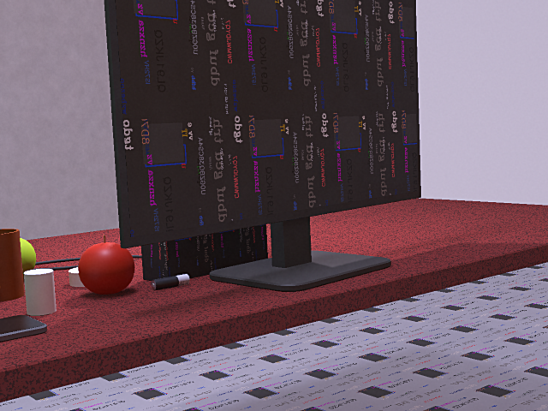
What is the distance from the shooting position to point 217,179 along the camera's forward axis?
0.965 m

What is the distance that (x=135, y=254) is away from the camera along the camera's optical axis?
1.316 meters

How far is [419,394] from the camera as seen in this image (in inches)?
91.70

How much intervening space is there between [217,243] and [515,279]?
307.4cm

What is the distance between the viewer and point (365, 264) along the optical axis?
107.4cm

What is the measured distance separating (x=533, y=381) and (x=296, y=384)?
0.726m

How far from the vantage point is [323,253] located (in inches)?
46.58

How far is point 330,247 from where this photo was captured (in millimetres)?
1301

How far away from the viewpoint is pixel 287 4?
40.99 inches

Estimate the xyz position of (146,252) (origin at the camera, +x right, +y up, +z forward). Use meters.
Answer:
(-0.175, -0.064, 1.075)

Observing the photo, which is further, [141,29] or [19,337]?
[141,29]

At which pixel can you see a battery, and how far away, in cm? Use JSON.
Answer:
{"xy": [170, 282], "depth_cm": 101.7}

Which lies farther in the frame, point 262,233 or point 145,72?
point 262,233

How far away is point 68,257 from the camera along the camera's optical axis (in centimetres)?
132.2

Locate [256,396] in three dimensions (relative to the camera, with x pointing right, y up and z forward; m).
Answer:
(-0.053, -0.581, 2.373)

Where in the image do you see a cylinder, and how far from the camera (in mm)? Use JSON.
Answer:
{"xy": [39, 292], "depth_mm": 896}

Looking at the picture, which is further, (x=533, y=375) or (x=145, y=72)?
(x=533, y=375)

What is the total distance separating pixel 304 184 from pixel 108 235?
2.067ft

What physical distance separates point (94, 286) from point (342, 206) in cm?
37.6
